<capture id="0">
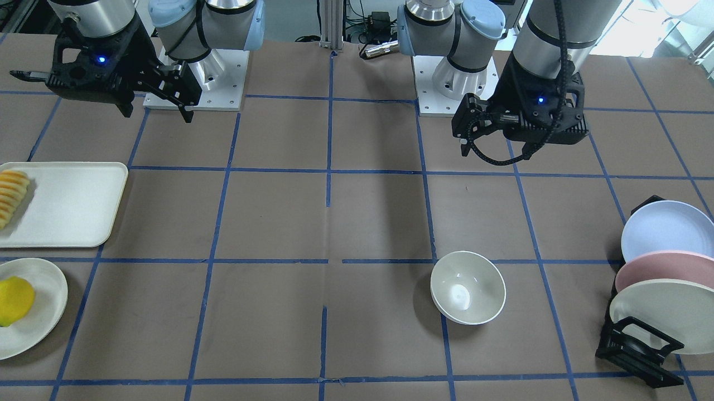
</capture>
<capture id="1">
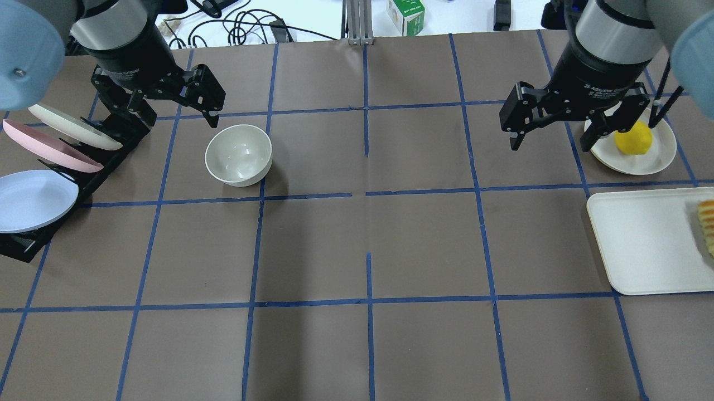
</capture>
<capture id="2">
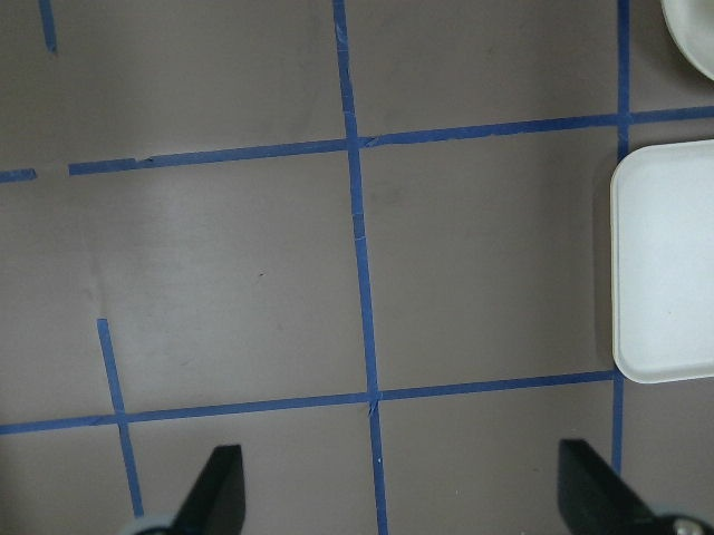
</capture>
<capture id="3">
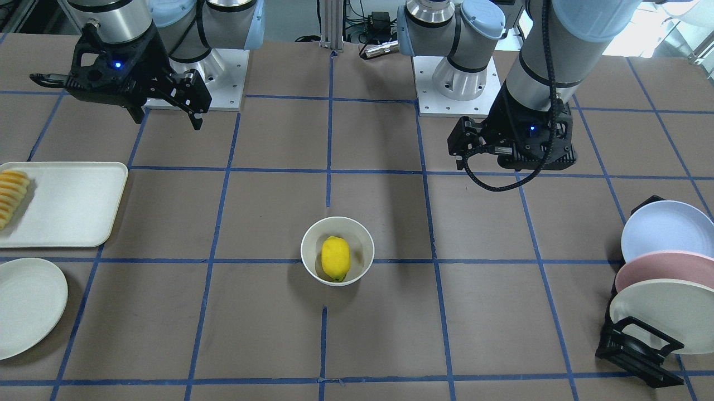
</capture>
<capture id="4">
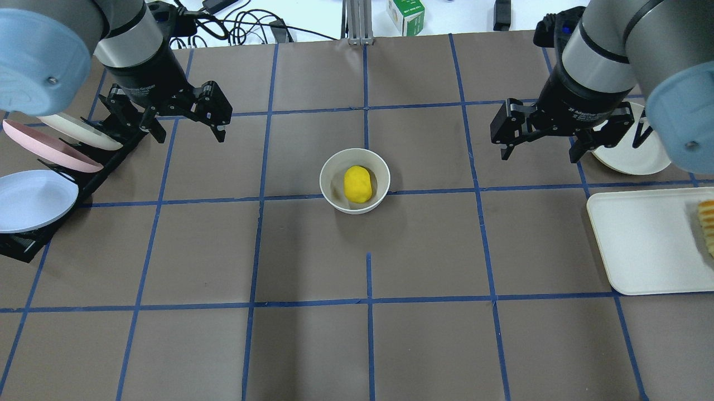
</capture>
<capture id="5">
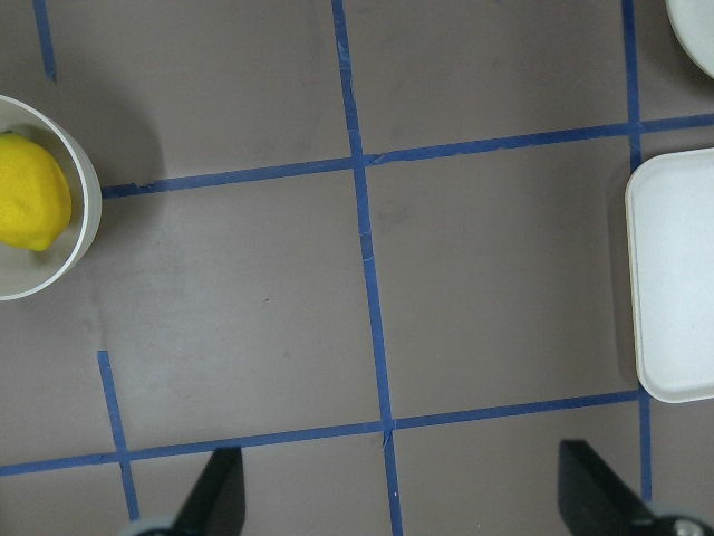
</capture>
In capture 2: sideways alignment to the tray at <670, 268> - 273 mm to the right.
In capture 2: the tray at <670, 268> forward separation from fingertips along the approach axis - 326 mm.
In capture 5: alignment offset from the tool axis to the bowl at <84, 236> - 216 mm to the left, 59 mm up.
